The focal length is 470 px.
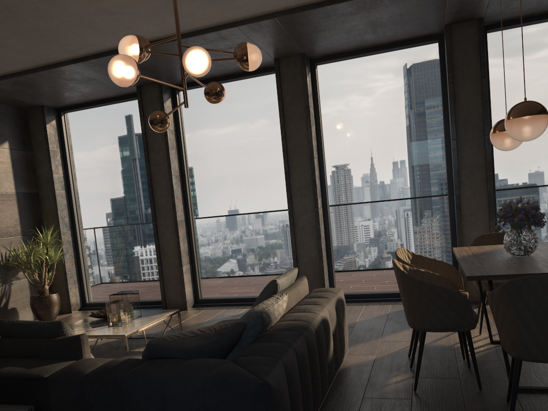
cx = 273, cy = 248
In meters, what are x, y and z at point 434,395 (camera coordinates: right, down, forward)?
(1.00, 0.92, 2.95)

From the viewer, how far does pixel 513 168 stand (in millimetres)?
5239

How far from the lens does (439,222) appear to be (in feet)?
18.2

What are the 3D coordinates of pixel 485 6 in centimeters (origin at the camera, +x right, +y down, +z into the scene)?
(206, -236, 460)

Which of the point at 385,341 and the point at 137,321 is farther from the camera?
the point at 137,321

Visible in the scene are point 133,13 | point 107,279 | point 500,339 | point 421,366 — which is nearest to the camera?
point 500,339

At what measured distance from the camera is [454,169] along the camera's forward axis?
203 inches

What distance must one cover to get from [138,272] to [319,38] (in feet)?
13.1

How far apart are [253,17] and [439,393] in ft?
11.9

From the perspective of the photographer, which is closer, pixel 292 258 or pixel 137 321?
pixel 137 321

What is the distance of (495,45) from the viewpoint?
203 inches

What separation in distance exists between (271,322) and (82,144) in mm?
5510

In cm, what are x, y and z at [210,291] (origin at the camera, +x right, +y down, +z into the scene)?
(-89, 60, 656)

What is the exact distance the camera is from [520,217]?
311 cm

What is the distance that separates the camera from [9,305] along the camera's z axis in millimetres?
6335

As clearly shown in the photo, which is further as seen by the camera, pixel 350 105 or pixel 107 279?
pixel 107 279

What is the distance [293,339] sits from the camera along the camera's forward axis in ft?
8.02

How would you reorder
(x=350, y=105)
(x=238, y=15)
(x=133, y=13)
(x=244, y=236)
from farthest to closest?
(x=244, y=236) > (x=350, y=105) > (x=238, y=15) > (x=133, y=13)

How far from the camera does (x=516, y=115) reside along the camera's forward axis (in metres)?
2.79

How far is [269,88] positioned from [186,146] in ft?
4.49

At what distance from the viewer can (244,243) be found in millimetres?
6319

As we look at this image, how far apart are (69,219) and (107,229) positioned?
616mm

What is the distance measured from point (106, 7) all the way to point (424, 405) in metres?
3.91
